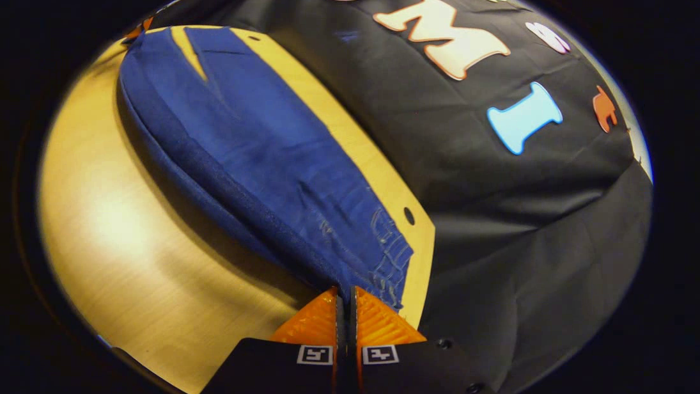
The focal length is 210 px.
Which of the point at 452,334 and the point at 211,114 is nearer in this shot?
the point at 211,114

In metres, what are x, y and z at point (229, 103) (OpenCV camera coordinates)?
(-0.182, -0.163, 0.242)

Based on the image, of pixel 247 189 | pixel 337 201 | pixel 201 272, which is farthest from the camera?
pixel 337 201

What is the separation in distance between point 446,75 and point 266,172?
54.5 cm

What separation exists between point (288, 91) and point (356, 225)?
13.72 inches

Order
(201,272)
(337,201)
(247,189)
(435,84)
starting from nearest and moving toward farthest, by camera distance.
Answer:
(201,272) → (247,189) → (337,201) → (435,84)

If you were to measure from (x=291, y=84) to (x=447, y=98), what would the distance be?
41.9 centimetres

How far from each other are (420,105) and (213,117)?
0.51 meters

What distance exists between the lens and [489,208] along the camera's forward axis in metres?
0.60

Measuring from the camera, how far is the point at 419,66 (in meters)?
0.44

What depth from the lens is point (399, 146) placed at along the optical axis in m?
0.59

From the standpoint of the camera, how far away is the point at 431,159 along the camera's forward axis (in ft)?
1.90

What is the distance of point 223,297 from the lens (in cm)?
13.2

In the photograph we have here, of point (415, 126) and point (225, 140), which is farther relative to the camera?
point (415, 126)

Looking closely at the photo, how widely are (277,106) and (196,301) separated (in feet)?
1.18

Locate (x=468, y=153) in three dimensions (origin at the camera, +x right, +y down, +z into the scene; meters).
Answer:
(0.351, -0.147, 0.520)

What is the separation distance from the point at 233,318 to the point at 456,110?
2.163 feet

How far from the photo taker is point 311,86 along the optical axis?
503 mm

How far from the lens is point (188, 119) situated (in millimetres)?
175

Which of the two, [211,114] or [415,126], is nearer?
[211,114]

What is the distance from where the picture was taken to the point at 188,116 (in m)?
0.18

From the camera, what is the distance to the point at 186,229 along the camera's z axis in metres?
0.14

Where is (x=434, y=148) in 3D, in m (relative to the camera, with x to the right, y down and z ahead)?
(0.249, -0.163, 0.554)
